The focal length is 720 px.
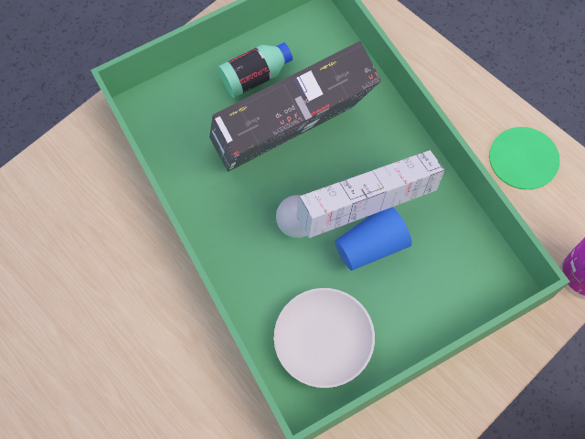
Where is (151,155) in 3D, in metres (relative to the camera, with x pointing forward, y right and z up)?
(1.076, -0.210, 0.095)

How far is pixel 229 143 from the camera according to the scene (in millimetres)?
894

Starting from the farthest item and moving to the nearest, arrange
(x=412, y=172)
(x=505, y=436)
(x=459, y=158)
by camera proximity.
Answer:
1. (x=505, y=436)
2. (x=459, y=158)
3. (x=412, y=172)

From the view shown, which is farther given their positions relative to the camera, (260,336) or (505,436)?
(505,436)

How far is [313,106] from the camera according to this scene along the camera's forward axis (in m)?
0.910

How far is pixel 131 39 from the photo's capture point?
2.181m

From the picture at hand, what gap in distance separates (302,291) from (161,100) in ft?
1.231

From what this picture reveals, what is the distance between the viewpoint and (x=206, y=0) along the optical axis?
7.293 feet

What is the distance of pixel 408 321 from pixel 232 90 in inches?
16.58

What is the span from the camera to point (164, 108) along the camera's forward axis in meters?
1.106

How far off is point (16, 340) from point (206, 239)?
0.290 meters

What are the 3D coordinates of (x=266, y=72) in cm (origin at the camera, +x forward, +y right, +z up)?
(107.7, -3.9, 21.9)

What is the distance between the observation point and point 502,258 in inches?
39.07

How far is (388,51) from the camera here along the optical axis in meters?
1.052

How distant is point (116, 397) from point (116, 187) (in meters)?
0.303

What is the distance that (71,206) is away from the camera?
3.461 feet

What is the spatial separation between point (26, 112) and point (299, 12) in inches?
48.32

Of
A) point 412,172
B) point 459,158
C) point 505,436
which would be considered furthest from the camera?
point 505,436

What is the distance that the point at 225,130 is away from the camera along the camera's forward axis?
35.18 inches

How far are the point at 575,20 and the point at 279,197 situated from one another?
1.494 meters

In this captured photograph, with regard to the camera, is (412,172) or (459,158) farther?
(459,158)

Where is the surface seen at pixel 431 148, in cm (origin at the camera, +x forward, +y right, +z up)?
(106.0, 20.4, 10.4)

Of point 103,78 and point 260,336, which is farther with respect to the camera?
point 103,78
